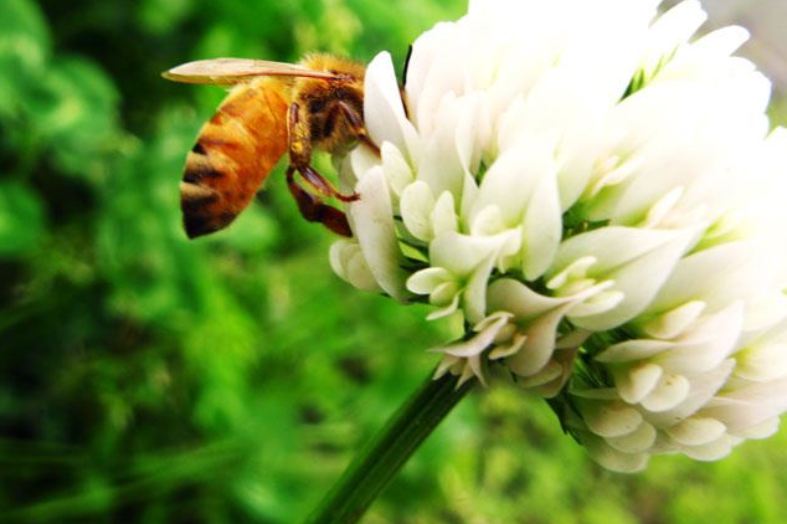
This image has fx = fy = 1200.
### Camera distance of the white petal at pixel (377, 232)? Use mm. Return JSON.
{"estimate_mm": 57}

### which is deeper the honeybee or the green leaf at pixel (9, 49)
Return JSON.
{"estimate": "green leaf"}

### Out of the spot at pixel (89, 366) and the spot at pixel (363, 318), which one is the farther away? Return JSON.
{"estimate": "spot at pixel (363, 318)"}

